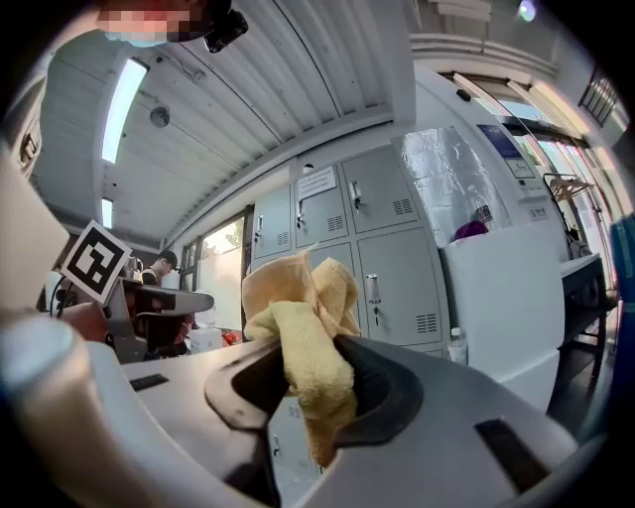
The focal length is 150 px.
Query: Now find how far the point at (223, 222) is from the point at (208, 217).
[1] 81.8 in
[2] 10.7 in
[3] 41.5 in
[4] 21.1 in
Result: [2] 10.7 in
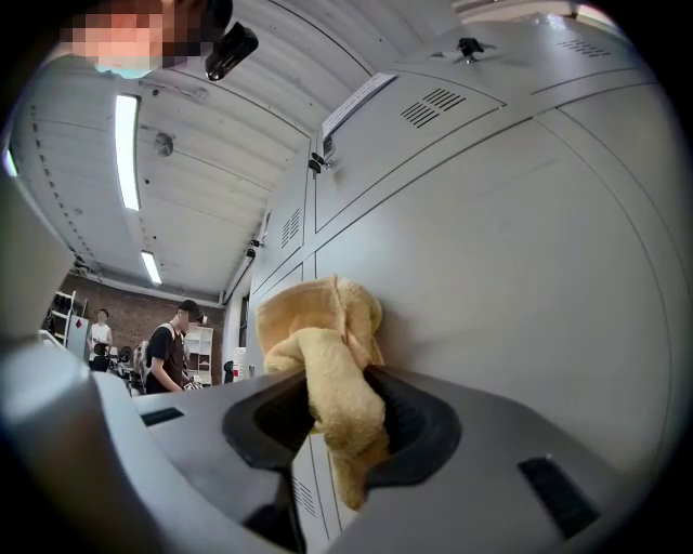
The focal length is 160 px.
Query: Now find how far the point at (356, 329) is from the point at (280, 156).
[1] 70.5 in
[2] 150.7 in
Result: [1] 70.5 in
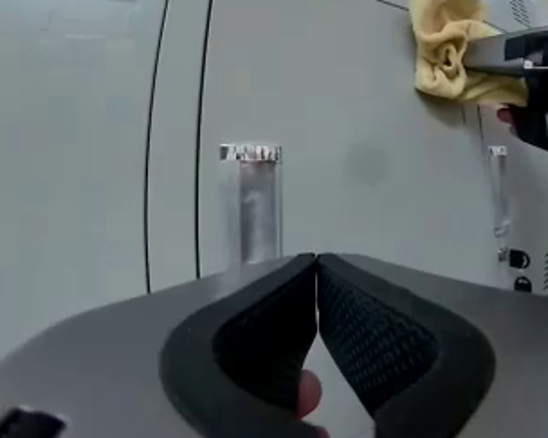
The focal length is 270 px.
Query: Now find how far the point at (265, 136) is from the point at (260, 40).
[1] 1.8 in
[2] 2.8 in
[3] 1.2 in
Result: [2] 2.8 in
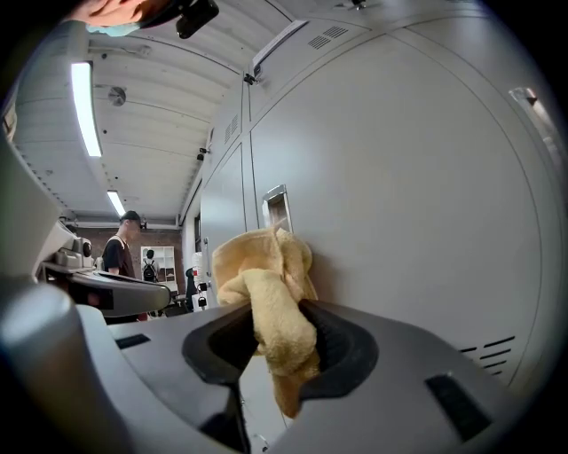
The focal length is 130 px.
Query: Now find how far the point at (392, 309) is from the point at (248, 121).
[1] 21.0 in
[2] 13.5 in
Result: [2] 13.5 in
